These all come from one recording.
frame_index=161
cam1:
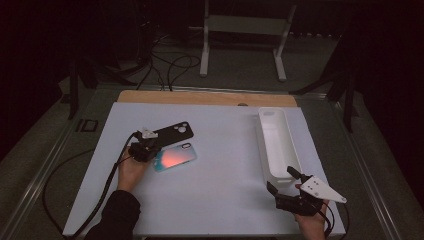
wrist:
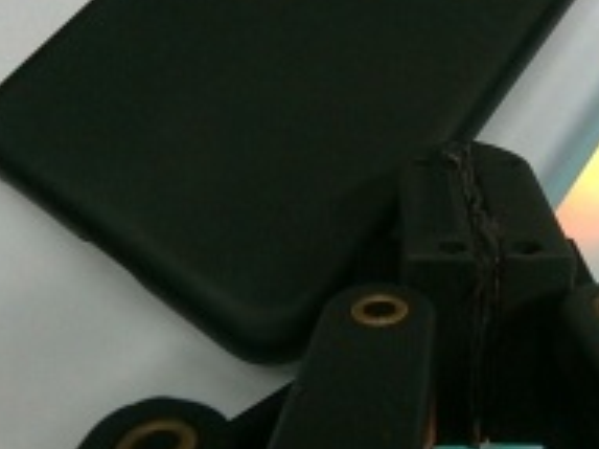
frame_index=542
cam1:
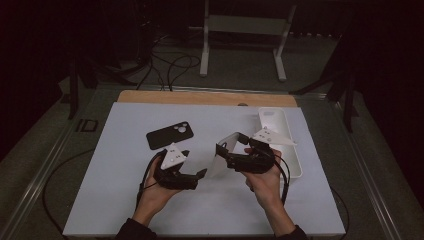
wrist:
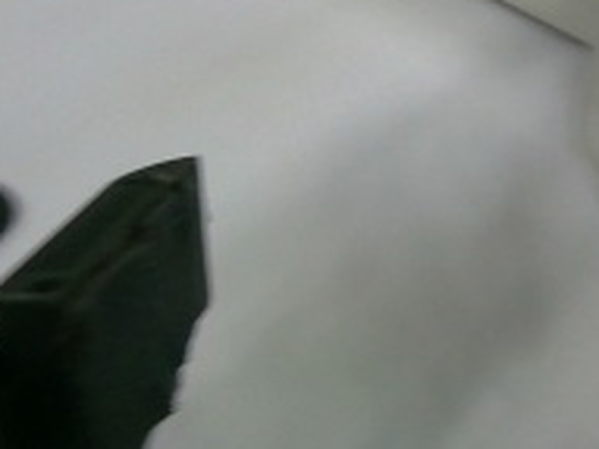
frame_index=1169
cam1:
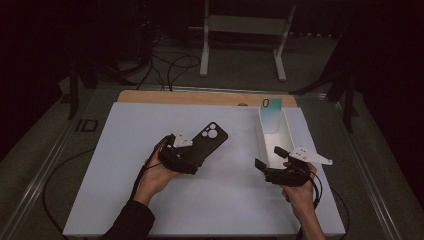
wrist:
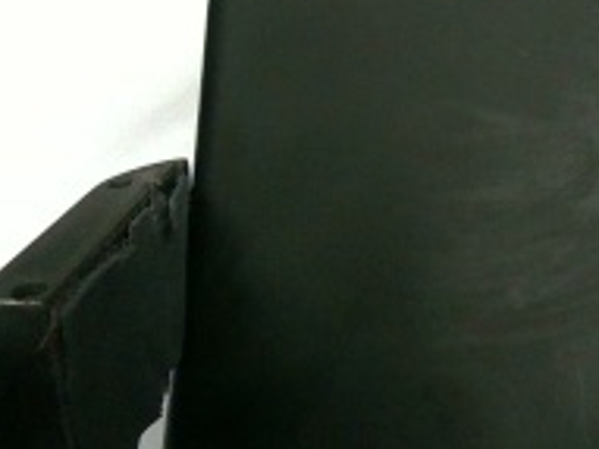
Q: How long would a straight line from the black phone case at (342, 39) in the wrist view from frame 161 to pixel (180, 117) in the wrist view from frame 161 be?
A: 33 millimeters.
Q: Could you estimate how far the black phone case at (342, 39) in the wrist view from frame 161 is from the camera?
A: 125 millimeters.
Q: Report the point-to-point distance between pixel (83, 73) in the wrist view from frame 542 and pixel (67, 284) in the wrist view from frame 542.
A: 272 millimeters.
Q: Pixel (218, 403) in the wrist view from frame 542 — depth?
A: 218 millimeters.
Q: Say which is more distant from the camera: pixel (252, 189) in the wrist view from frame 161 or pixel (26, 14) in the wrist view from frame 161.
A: Pixel (26, 14) in the wrist view from frame 161.
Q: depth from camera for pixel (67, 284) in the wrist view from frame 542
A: 71 millimeters.
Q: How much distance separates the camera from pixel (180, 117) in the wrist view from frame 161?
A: 124 millimeters.
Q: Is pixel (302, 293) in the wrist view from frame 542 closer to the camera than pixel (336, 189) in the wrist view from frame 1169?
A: No.
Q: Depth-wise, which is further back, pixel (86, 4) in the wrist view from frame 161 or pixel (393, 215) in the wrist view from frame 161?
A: Pixel (86, 4) in the wrist view from frame 161.
